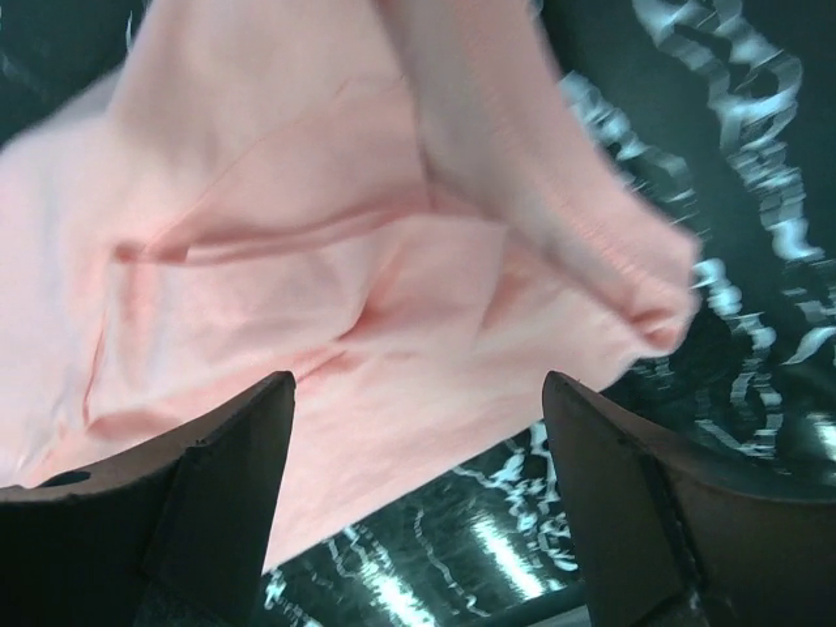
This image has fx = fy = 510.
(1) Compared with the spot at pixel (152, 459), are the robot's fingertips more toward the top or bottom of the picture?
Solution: Top.
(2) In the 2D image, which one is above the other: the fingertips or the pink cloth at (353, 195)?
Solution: The pink cloth at (353, 195).
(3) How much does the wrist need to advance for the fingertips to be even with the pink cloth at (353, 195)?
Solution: About 8.9 cm.
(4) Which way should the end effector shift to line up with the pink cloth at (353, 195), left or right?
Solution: Left.
